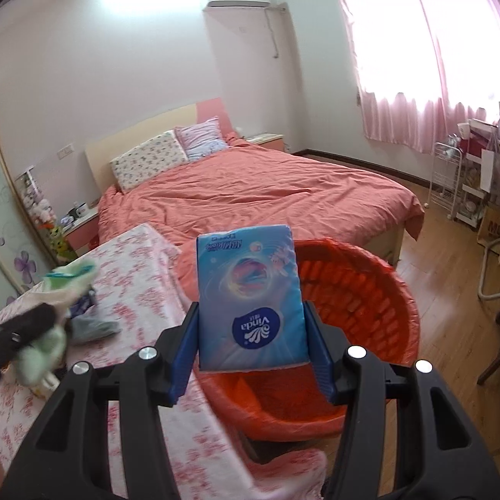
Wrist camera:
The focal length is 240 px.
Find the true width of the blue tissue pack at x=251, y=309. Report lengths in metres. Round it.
0.05 metres

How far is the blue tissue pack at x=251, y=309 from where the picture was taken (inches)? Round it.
4 inches

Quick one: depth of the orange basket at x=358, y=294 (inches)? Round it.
13 inches

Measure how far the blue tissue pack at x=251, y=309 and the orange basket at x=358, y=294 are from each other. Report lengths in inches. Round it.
11 inches

